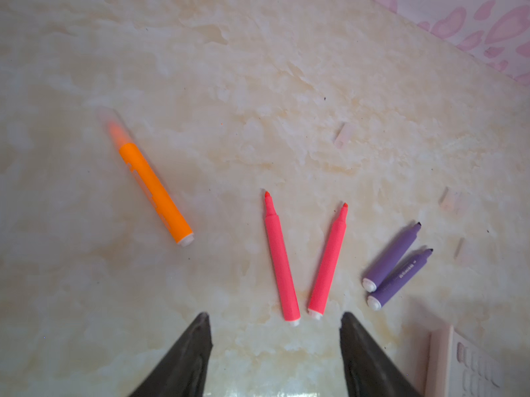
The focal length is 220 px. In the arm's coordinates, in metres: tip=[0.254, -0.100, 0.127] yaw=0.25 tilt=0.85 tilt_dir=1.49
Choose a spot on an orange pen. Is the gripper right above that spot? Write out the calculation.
Orange pen: pixel (153, 192)
Going straight down, the gripper lands at: (225, 302)
Error right in the image: about -0.069 m
Error up in the image: about 0.086 m
Image right, in the arm's axes = (cos(yaw), sin(yaw)) = (cos(0.25), sin(0.25)) = (0.969, 0.247)
Image up, in the arm's axes = (-sin(yaw), cos(yaw)) = (-0.247, 0.969)
Move = error right * image right + error up * image up = -0.069 * (0.969, 0.247) + 0.086 * (-0.247, 0.969) = (-0.088, 0.066) m
Target = tip + move = (0.254, -0.100) + (-0.088, 0.066) = (0.166, -0.034) m
Distance to move = sqrt((-0.088)^2 + 0.066^2) = 0.110 m
Lined up (within 0.02 m)? 0.110 >= 0.02, so no
